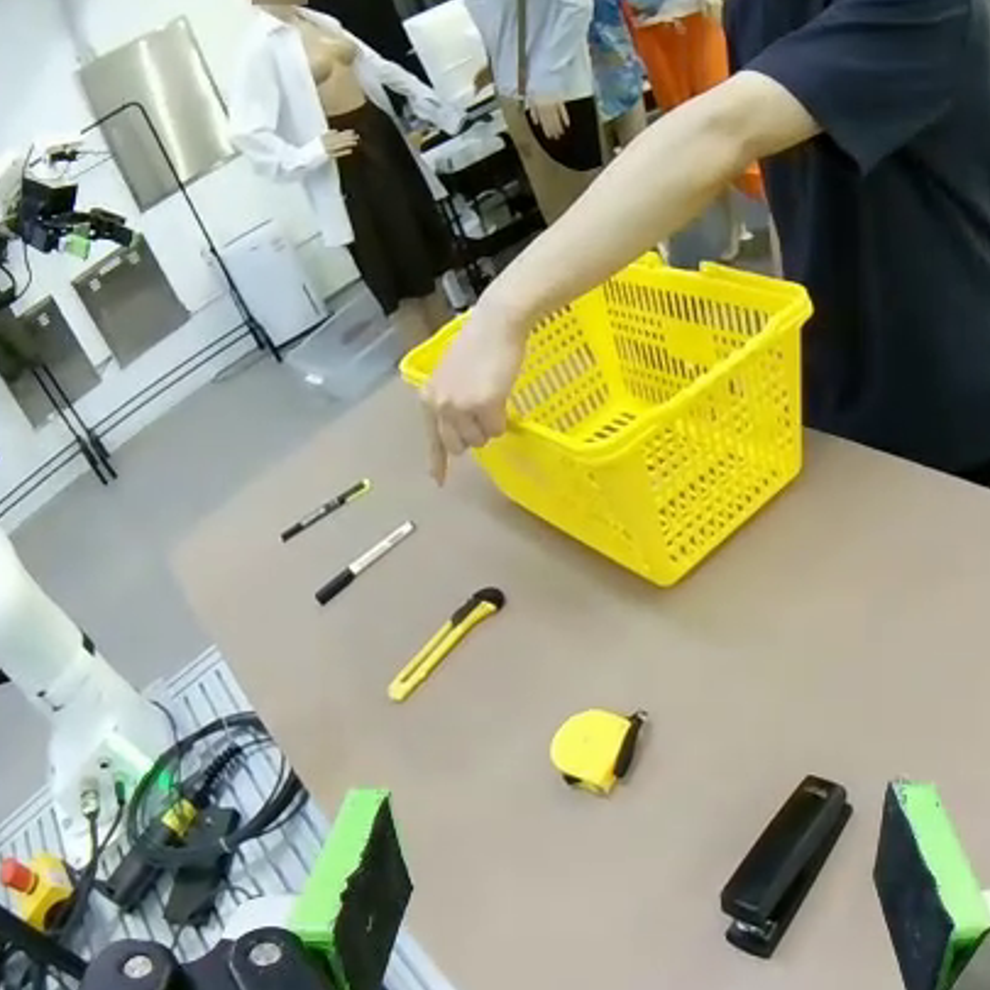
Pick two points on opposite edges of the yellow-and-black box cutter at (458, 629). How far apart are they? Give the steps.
Physical span ≈ 14.4 cm
Endpoints: (392, 696), (499, 589)
Span in the image = √((499 − 392)² + (696 − 589)²) = 151 px
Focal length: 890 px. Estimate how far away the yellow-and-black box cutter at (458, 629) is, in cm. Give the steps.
Distance from the camera = focal length × physical span / span in the image = 890 × 14.4 / 151 = 84.9 cm
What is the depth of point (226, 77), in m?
3.760
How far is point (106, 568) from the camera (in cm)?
314.0
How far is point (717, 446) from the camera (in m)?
0.721
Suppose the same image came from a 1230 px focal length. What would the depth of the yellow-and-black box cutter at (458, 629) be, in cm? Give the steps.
Distance from the camera = focal length × physical span / span in the image = 1230 × 14.4 / 151 = 117.3 cm
